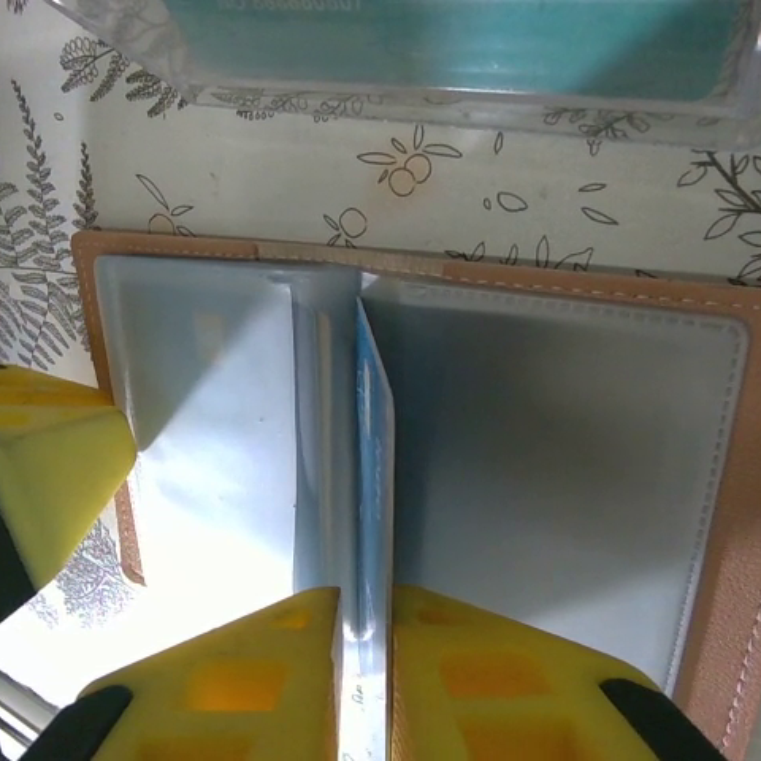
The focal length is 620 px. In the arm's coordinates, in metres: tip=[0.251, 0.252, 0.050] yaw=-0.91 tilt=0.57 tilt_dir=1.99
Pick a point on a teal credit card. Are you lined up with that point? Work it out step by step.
Teal credit card: at (641, 48)
Spot straight below the gripper: (455, 513)
Error right in the picture ≈ 0.027 m
Error up in the picture ≈ 0.078 m
Picture right, in the arm's axes = (cos(yaw), sin(yaw)) = (cos(-0.91), sin(-0.91)) = (0.614, -0.790)
Picture up, in the arm's axes = (-sin(yaw), cos(yaw)) = (0.790, 0.614)
Move = error right × picture right + error up × picture up = 0.027 × (0.614, -0.790) + 0.078 × (0.790, 0.614) = (0.078, 0.027) m
Target = tip + move = (0.251, 0.252) + (0.078, 0.027) = (0.329, 0.279) m
Length of the move = √(0.078² + 0.027²) = 0.083 m
Lined up (within 0.02 m)? 0.083 ≥ 0.02, so no
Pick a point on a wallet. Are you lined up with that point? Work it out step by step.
Wallet: at (588, 455)
Spot straight below the gripper: (455, 513)
Error right in the picture ≈ 0.024 m
Error up in the picture ≈ 0.018 m
Picture right, in the arm's axes = (cos(yaw), sin(yaw)) = (cos(-0.91), sin(-0.91)) = (0.614, -0.790)
Picture up, in the arm's axes = (-sin(yaw), cos(yaw)) = (0.790, 0.614)
Move = error right × picture right + error up × picture up = 0.024 × (0.614, -0.790) + 0.018 × (0.790, 0.614) = (0.029, -0.008) m
Target = tip + move = (0.251, 0.252) + (0.029, -0.008) = (0.280, 0.244) m
Length of the move = √(0.029² + (-0.008)²) = 0.030 m
Lined up (within 0.02 m)? 0.030 ≥ 0.02, so no
